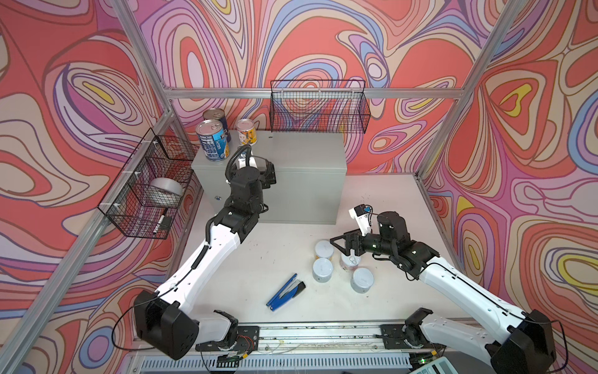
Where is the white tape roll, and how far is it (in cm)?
(165, 189), 72.9 cm
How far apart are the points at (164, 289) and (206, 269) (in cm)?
7.5
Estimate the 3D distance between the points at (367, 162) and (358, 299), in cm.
70.9
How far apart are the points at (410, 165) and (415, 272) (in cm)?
86.2
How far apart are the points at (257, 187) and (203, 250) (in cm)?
18.1
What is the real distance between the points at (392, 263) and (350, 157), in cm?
73.4
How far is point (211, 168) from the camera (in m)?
0.790
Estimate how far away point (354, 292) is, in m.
0.843
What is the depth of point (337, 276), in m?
0.887
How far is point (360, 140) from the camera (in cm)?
114.0
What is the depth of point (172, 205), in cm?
76.3
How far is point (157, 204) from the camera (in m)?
0.758
